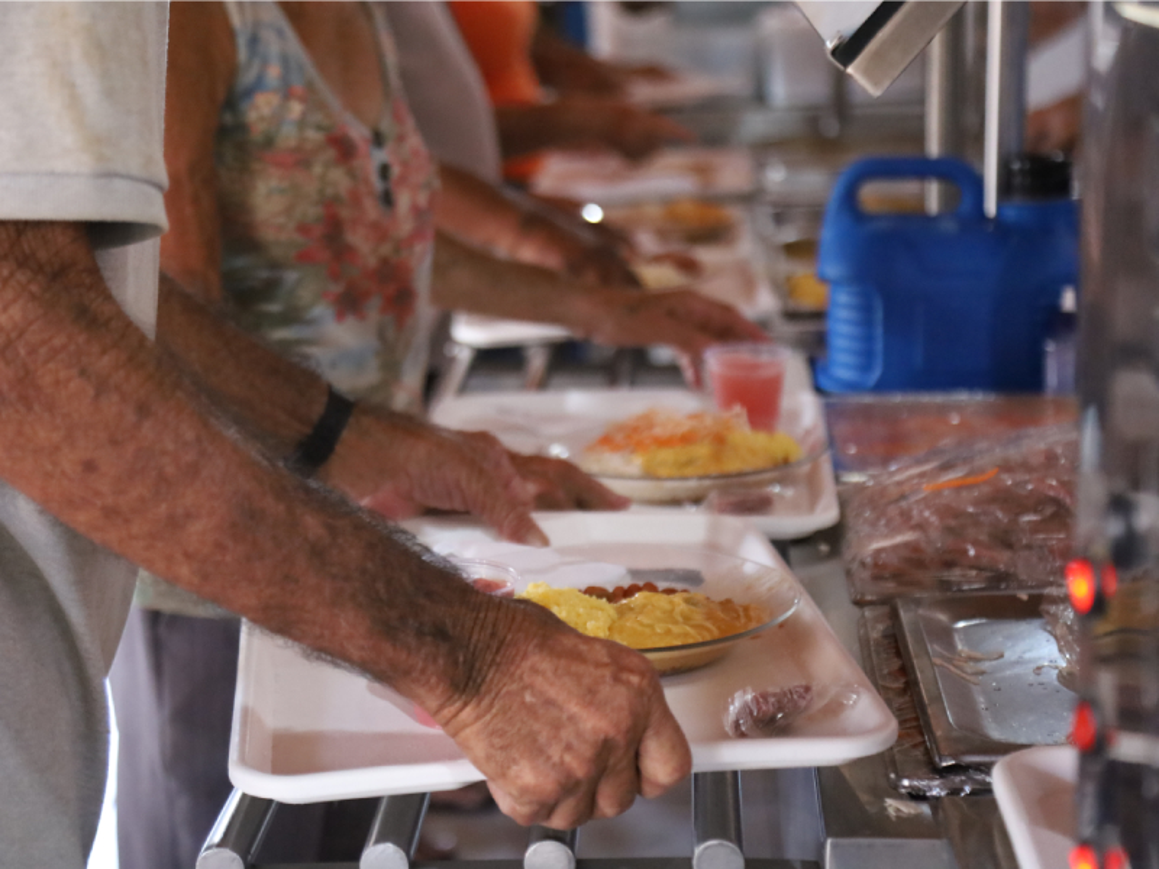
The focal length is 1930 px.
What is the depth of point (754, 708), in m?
1.153
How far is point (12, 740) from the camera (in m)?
1.147
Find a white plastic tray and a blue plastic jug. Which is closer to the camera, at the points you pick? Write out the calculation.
White plastic tray: at (409, 756), depth ~ 116.8 cm
Blue plastic jug: at (939, 286), depth ~ 180.8 cm
Comparison: 116.8 < 180.8
Closer: white plastic tray
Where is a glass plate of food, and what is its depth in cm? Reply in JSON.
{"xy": [657, 597], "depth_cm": 127.0}
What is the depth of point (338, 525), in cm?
108.7
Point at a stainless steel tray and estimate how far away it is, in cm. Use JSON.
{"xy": [982, 675], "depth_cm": 122.0}
